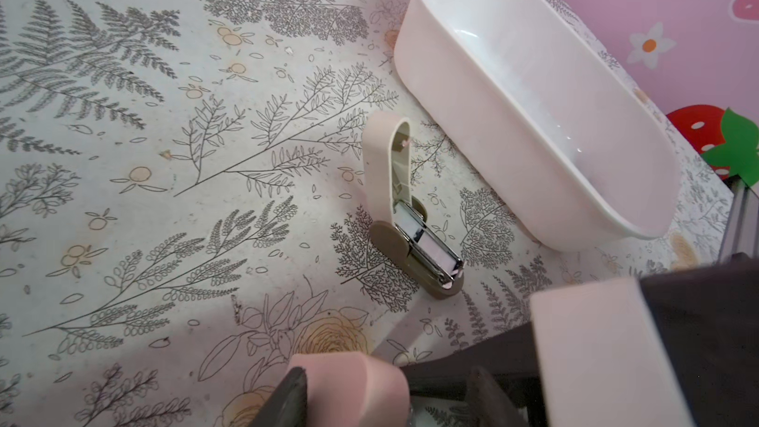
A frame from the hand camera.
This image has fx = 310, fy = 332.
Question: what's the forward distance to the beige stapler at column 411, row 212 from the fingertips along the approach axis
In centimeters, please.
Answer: 10.0 cm

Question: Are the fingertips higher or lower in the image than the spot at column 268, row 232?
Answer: lower

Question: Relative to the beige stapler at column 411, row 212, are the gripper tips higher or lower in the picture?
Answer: lower

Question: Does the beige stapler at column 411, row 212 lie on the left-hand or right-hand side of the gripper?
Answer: right

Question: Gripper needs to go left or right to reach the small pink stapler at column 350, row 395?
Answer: left

